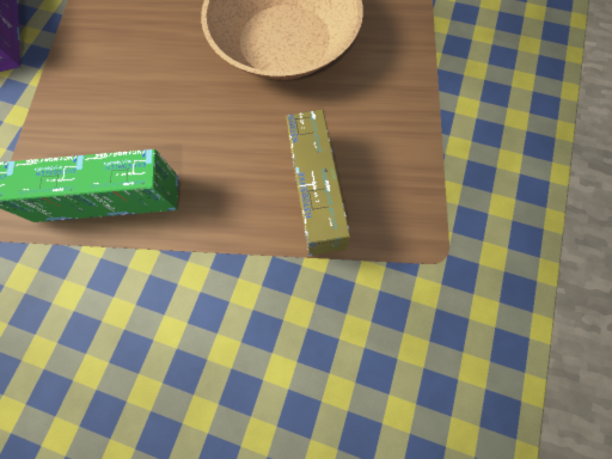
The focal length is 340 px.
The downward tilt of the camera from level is 72°.
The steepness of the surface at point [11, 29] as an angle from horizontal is 90°.
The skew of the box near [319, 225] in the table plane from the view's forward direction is 5°.
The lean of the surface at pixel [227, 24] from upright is 39°.
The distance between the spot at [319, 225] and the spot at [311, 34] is 21.3 centimeters.
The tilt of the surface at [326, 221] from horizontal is 0°.
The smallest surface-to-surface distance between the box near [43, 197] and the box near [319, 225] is 9.9 centimeters.
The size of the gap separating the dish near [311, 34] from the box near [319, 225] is 4.0 centimeters.
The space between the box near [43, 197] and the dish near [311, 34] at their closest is 9.9 centimeters.
